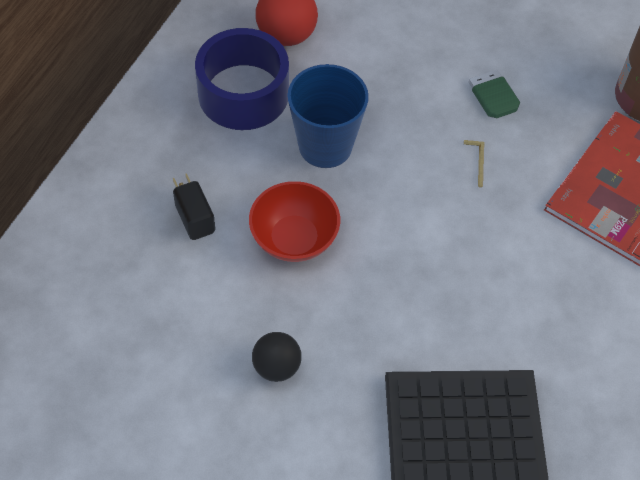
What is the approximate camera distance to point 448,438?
92.3 cm

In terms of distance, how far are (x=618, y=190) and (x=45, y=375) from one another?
566 millimetres

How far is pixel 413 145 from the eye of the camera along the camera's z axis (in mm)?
1099

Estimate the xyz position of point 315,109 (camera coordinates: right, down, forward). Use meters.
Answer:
(-0.004, -0.129, 1.085)

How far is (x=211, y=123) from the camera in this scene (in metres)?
1.107

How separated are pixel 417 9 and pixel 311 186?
0.282 metres

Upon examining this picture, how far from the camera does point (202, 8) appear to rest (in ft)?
3.895

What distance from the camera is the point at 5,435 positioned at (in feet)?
3.052

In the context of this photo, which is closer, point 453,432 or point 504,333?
point 453,432

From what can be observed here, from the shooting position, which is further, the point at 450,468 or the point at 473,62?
the point at 473,62

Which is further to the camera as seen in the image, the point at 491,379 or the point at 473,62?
the point at 473,62

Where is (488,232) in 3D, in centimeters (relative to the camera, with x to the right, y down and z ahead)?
(16.1, -0.7, 104.8)

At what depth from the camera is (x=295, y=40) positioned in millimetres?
1134

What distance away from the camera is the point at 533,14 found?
119.5 centimetres

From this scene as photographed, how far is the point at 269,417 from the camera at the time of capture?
3.101ft

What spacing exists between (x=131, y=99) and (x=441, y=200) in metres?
0.333

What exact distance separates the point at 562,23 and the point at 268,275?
0.445 m
